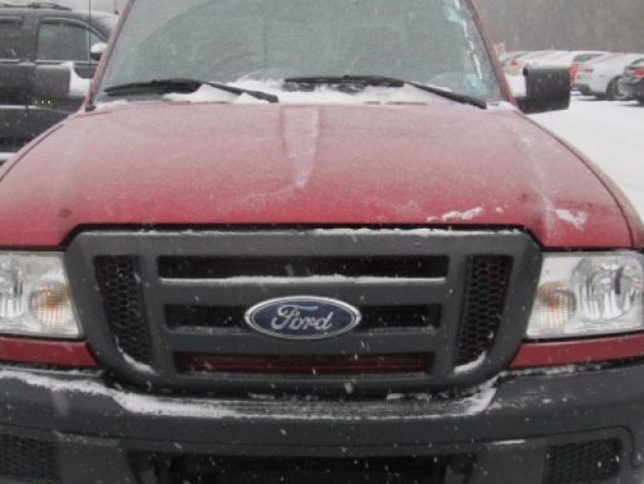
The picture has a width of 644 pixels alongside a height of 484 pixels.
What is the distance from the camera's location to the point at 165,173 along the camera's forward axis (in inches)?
84.5

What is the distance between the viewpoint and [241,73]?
324 cm

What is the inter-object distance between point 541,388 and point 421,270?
0.40 m

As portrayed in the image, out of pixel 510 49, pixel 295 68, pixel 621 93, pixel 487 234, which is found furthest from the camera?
pixel 510 49

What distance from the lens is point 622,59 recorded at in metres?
26.8

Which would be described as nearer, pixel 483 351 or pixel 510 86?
pixel 483 351

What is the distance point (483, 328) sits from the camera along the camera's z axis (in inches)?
80.2

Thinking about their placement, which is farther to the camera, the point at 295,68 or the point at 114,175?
the point at 295,68

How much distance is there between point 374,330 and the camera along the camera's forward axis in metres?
1.97

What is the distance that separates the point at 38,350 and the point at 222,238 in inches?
21.5

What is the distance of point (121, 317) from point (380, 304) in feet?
1.98

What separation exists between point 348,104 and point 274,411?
4.24 feet

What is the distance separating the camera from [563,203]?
7.09 feet

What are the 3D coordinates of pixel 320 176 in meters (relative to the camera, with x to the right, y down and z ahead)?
(0.00, -0.16, 2.10)

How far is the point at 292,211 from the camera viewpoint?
197 centimetres

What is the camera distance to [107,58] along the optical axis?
3.45 m

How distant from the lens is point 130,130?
256cm

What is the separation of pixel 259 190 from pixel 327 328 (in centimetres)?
36

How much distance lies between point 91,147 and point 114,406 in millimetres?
802

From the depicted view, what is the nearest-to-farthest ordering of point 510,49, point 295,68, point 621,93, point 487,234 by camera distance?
point 487,234 → point 295,68 → point 621,93 → point 510,49

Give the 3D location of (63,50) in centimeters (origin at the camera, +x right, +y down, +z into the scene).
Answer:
(-283, -209, 930)

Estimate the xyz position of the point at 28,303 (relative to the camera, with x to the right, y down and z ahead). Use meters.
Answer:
(-0.72, 0.15, 2.09)

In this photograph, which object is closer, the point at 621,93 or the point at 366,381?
the point at 366,381
